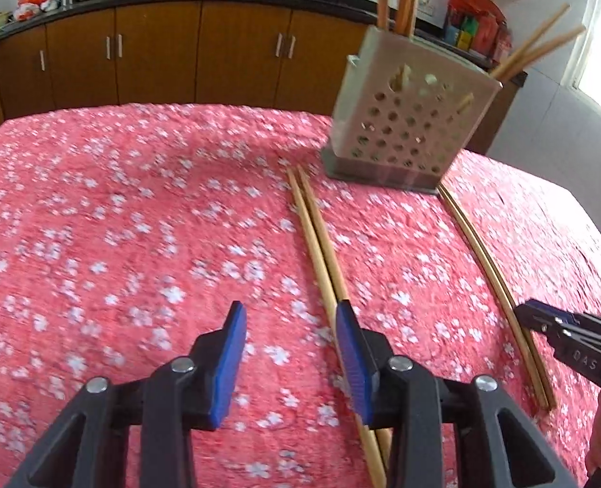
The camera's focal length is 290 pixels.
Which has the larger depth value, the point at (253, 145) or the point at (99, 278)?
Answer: the point at (253, 145)
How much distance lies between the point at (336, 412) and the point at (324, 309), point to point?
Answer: 6.3 cm
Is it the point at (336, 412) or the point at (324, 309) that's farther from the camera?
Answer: the point at (324, 309)
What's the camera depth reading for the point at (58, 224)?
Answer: 16.4 cm
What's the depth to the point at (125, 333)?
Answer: 13.4 cm
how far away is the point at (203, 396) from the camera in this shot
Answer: 6.7 cm
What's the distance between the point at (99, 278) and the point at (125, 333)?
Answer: 4.2 cm
